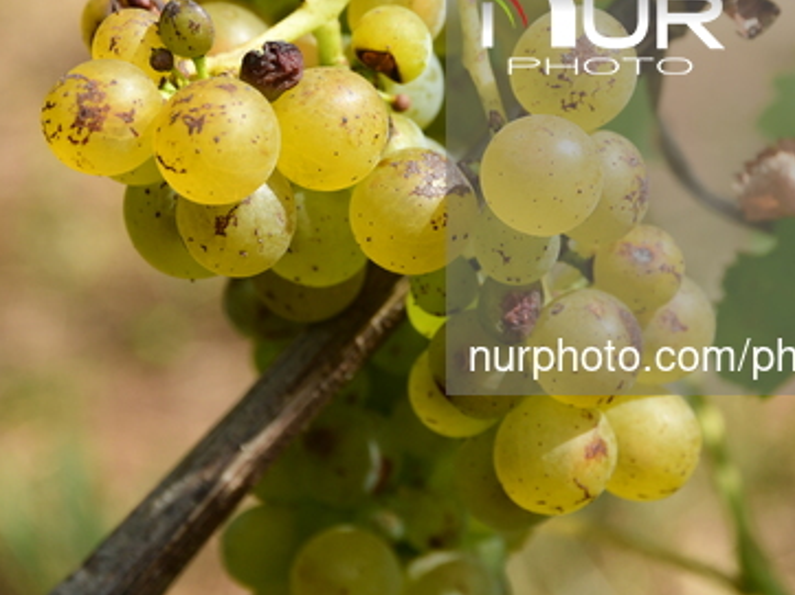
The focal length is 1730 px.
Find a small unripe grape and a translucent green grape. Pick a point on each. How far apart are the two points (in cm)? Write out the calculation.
Small unripe grape: at (102, 117), depth ≈ 19.2 cm
Translucent green grape: at (216, 141), depth ≈ 18.7 cm
Difference across the image ≈ 1.4 cm
Depth difference = 19.2 - 18.7 = 0.5 cm
Straight-line distance = √(difference across the image² + depth difference²) = √(1.4² + 0.5²) = 1.5 cm
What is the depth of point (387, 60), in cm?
21.1
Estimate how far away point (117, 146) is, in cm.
19.4
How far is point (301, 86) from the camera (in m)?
0.199
